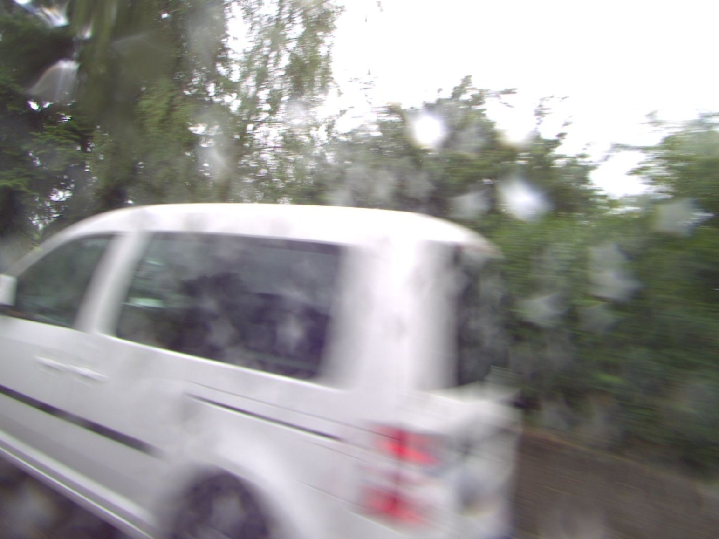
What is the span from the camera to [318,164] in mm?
6568

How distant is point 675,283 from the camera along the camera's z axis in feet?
15.1

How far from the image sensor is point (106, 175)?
996cm

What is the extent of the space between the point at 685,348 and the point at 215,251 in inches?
178

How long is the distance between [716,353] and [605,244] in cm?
135

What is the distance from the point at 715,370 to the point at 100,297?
16.3 ft

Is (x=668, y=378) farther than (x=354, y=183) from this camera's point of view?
No

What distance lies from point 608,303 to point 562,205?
10.1ft

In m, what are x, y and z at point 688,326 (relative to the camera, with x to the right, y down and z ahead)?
(3.19, 0.54, 4.61)

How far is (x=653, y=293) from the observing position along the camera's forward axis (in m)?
4.53

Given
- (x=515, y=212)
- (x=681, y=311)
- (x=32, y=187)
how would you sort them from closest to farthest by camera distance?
(x=681, y=311), (x=515, y=212), (x=32, y=187)

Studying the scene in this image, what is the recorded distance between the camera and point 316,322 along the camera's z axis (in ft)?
7.13

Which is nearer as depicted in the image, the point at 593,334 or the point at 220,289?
the point at 220,289

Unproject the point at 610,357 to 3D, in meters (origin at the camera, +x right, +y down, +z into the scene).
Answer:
(2.60, 0.88, 4.87)

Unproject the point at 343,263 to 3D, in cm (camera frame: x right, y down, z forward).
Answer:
(-7, -2, 177)

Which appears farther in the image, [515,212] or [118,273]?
[515,212]

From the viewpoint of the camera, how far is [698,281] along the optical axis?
16.6ft

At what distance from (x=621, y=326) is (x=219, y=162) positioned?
703 centimetres

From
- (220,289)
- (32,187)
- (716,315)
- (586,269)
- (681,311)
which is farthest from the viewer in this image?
(32,187)

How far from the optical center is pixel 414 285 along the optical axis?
5.09 ft

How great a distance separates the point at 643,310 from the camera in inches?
195

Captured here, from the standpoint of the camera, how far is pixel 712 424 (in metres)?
4.06

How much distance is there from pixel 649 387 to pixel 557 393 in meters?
0.88
